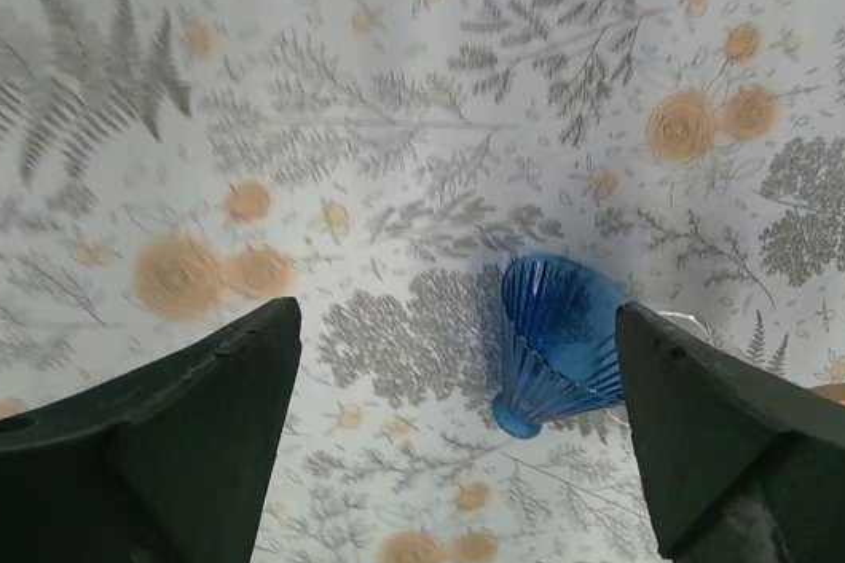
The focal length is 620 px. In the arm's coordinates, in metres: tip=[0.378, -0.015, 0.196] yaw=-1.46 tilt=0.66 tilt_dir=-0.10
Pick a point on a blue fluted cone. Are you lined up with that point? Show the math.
Blue fluted cone: pixel (539, 284)
Going straight down, the gripper lands at: (401, 184)
Gap right in the image ≈ 0.076 m
Gap up in the image ≈ -0.057 m
Image right, in the arm's axes = (cos(yaw), sin(yaw)) = (cos(-1.46), sin(-1.46)) = (0.111, -0.994)
Image up, in the arm's axes = (-sin(yaw), cos(yaw)) = (0.994, 0.111)
Move = gap right × image right + gap up × image up = 0.076 × (0.111, -0.994) + (-0.057) × (0.994, 0.111) = (-0.048, -0.082) m
Target = tip + move = (0.378, -0.015) + (-0.048, -0.082) = (0.330, -0.097) m
Length of the move = √((-0.048)² + (-0.082)²) = 0.095 m
Lined up (within 0.02 m)? 0.095 ≥ 0.02, so no
